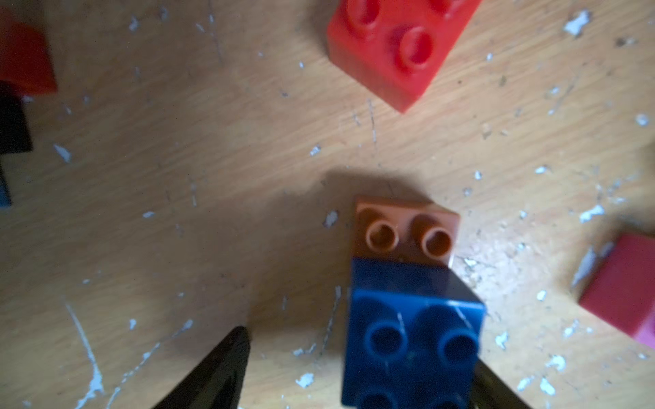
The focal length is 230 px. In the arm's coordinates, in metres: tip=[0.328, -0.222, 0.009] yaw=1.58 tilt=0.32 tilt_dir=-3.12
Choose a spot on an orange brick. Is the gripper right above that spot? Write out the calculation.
Orange brick: pixel (407, 230)
Spot straight below the gripper: (335, 333)
Error right in the image ≈ 0.022 m
Error up in the image ≈ 0.047 m
Image right, in the arm's axes = (cos(yaw), sin(yaw)) = (cos(1.58), sin(1.58)) = (-0.009, 1.000)
Image up, in the arm's axes = (-sin(yaw), cos(yaw)) = (-1.000, -0.009)
Move = error right × image right + error up × image up = 0.022 × (-0.009, 1.000) + 0.047 × (-1.000, -0.009) = (-0.047, 0.022) m
New position = tip + move = (0.328, -0.222) + (-0.047, 0.022) = (0.281, -0.200) m
Length of the move = √((-0.047)² + 0.022²) = 0.052 m
Lined up (within 0.02 m)? 0.052 ≥ 0.02, so no
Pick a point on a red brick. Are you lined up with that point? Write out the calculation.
Red brick: pixel (401, 46)
Spot straight below the gripper: (335, 333)
Error right in the image ≈ 0.017 m
Error up in the image ≈ 0.093 m
Image right, in the arm's axes = (cos(yaw), sin(yaw)) = (cos(1.58), sin(1.58)) = (-0.009, 1.000)
Image up, in the arm's axes = (-sin(yaw), cos(yaw)) = (-1.000, -0.009)
Move = error right × image right + error up × image up = 0.017 × (-0.009, 1.000) + 0.093 × (-1.000, -0.009) = (-0.093, 0.016) m
New position = tip + move = (0.328, -0.222) + (-0.093, 0.016) = (0.235, -0.206) m
Length of the move = √((-0.093)² + 0.016²) = 0.094 m
Lined up (within 0.02 m)? 0.094 ≥ 0.02, so no
